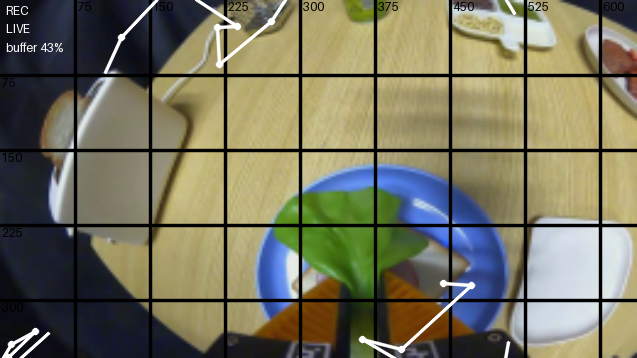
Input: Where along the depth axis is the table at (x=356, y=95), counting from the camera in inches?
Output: Around 11.1 inches.
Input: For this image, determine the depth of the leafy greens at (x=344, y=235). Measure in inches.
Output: Depth: 5.9 inches.
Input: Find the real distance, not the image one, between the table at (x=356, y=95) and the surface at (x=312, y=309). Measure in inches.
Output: Just about 10.0 inches.
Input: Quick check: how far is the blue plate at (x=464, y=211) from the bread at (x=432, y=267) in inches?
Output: ~2.3 inches
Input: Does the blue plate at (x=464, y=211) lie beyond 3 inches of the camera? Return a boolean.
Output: True
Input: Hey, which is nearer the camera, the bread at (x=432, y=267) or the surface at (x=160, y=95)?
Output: The bread at (x=432, y=267), it seems.
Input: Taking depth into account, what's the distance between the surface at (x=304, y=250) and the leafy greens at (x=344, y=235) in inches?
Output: Close to 1.0 inches.
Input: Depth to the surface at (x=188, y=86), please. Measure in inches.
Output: Estimated at 16.7 inches.
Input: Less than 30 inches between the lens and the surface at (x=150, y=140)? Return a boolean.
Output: True
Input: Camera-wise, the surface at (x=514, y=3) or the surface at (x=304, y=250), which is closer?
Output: Pretty sure it's the surface at (x=304, y=250).
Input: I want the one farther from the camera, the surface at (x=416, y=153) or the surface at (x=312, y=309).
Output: The surface at (x=416, y=153) is deeper.
